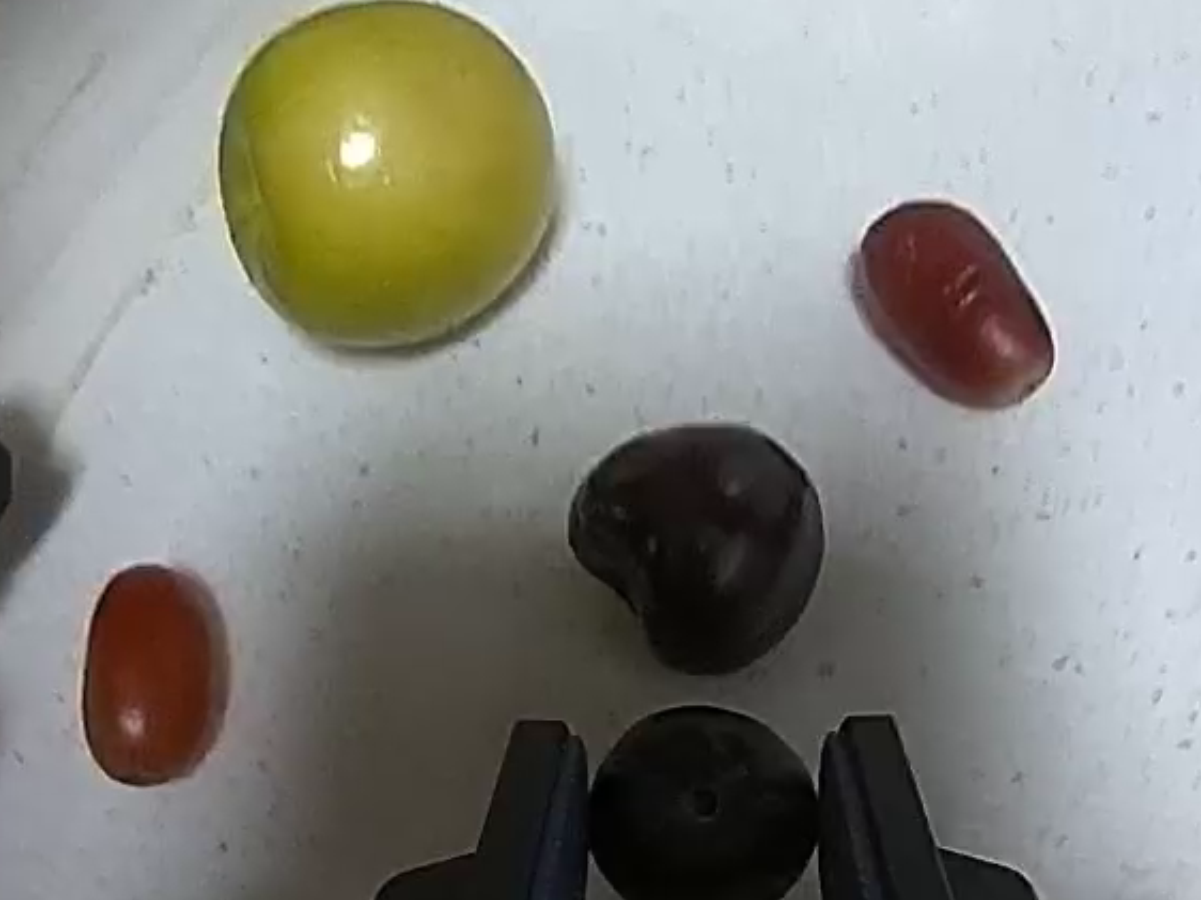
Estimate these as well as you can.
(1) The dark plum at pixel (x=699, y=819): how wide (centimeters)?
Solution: Just about 2.3 cm.
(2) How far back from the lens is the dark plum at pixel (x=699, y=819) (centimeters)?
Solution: It's about 12.0 cm away.
